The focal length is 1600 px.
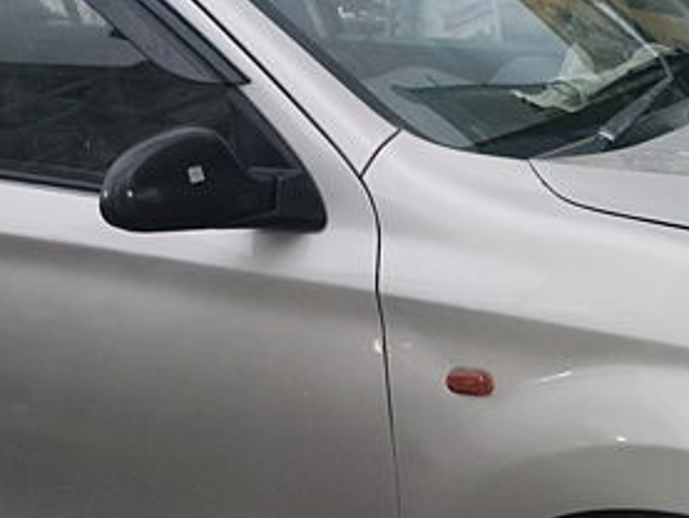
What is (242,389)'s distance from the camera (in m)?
2.75

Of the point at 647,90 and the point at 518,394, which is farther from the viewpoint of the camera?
the point at 647,90

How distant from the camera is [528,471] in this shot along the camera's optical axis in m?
2.48

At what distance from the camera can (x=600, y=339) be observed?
2416 mm

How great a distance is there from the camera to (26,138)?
9.92 ft

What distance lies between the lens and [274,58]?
275 cm

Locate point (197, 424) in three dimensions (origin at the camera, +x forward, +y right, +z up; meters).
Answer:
(2.81, -0.26, -0.29)

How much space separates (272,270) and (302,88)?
0.31 meters

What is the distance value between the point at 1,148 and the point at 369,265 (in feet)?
2.77

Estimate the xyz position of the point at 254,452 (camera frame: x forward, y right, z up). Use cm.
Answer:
(277, -16, -34)

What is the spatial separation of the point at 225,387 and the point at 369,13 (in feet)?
2.50

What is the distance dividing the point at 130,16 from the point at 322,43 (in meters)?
0.35

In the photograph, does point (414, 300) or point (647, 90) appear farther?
point (647, 90)

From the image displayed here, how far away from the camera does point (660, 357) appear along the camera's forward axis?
238 centimetres

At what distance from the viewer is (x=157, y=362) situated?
9.22 ft

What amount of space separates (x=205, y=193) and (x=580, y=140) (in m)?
0.66

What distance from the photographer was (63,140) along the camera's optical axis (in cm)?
299

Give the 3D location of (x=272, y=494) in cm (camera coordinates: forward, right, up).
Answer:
(278, -13, -41)

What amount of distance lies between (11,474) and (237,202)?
81 cm

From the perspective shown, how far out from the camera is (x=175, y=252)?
9.09 ft
